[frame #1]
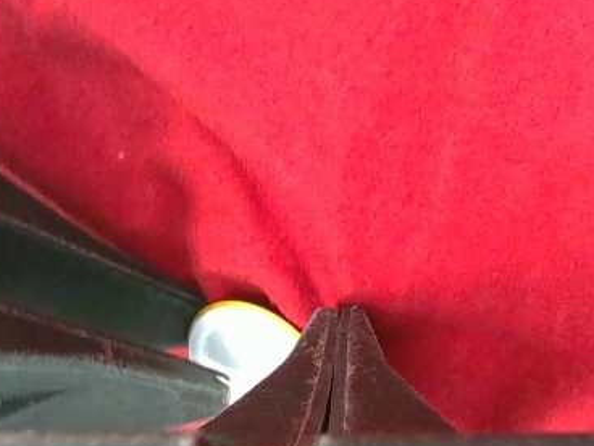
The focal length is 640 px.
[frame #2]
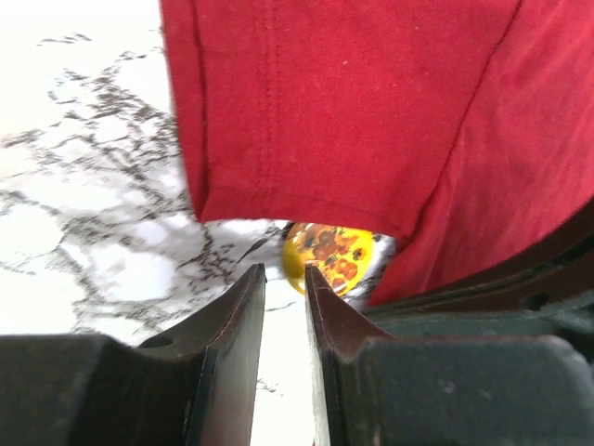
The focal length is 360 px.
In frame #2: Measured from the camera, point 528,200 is 21cm away.
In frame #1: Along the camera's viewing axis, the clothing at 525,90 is 10cm out.
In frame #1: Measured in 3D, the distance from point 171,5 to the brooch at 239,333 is 8cm.
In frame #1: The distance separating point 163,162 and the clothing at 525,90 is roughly 9cm.
